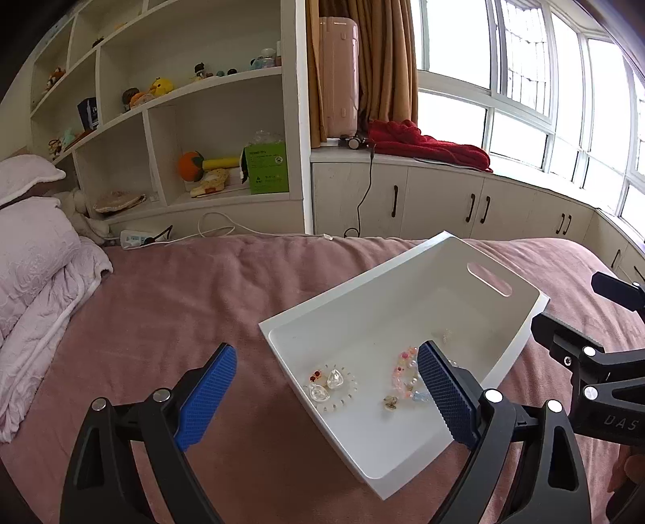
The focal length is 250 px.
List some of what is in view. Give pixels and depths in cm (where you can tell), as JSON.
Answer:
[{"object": "tiny gold charm", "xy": [390, 401], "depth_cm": 24.8}, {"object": "beaded pearl-and-pastel bracelet", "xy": [403, 372]}, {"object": "green box", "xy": [265, 169], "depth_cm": 50.4}, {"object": "white plastic bin", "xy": [489, 320], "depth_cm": 30.3}, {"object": "pink bed", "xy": [181, 306], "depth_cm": 35.9}]

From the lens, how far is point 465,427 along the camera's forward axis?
0.06m

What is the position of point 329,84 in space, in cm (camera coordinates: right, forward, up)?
(1.8, 74.7, 75.6)

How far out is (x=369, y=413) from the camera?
24.0 centimetres

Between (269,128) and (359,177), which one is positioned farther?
(359,177)

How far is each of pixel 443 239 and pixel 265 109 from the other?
0.55 metres

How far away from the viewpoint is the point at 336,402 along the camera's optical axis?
9.92 inches

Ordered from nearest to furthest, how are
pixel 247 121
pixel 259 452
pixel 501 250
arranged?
1. pixel 259 452
2. pixel 501 250
3. pixel 247 121

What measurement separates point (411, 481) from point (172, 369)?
1.043 feet

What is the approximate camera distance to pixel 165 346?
0.30 m

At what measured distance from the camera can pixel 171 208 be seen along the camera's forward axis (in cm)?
55.2

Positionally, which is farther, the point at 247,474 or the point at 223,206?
the point at 223,206

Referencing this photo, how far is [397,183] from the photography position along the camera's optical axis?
841 millimetres

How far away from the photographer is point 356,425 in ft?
0.76

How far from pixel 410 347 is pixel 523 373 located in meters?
0.17

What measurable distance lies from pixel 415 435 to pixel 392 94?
1.25m

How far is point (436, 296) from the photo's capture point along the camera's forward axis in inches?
14.32

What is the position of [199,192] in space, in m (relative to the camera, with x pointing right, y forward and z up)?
(-0.327, 0.560, 0.224)
